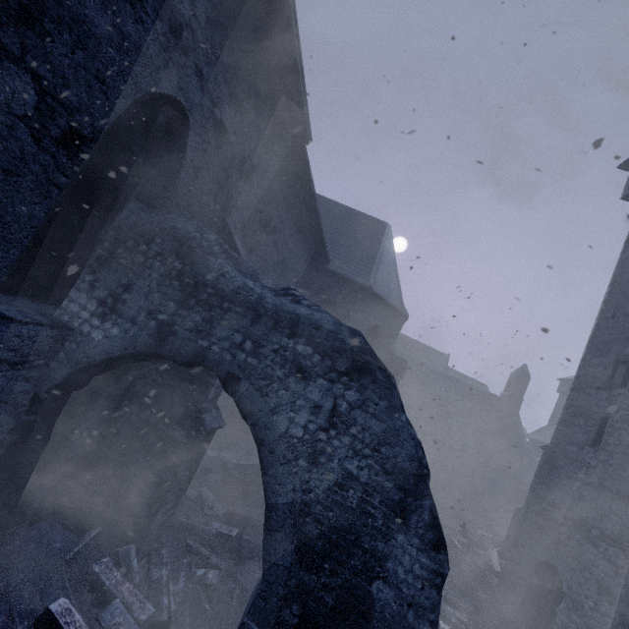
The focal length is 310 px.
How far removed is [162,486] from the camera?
4.32 m

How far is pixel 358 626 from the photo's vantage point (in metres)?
2.27

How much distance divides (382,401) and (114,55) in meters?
3.67

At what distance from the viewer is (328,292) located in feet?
45.9

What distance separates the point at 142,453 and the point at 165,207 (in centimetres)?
338

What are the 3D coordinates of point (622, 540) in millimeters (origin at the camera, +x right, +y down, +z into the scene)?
(6119, 4480, 6246)

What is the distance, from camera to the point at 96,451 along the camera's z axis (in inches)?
178

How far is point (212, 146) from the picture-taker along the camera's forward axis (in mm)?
4129

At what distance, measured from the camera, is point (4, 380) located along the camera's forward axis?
117 inches

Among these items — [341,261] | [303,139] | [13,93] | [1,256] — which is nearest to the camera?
[13,93]

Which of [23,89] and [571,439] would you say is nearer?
[23,89]

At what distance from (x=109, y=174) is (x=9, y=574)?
171 inches

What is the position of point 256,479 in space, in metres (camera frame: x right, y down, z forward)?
(-1.33, 3.73, 7.13)

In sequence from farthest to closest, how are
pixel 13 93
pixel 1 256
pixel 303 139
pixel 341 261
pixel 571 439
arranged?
pixel 341 261 > pixel 571 439 > pixel 303 139 > pixel 1 256 > pixel 13 93

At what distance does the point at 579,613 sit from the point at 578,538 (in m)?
1.41

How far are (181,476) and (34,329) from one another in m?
2.71

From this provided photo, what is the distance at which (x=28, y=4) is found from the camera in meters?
2.05

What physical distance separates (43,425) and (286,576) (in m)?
3.07

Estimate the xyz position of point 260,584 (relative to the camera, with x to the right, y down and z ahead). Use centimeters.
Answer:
(-42, 210, 245)

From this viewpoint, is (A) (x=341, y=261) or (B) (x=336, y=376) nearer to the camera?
(B) (x=336, y=376)

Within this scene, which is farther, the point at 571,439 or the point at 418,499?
the point at 571,439

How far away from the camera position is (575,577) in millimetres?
6805

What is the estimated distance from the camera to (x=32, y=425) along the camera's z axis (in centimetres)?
338
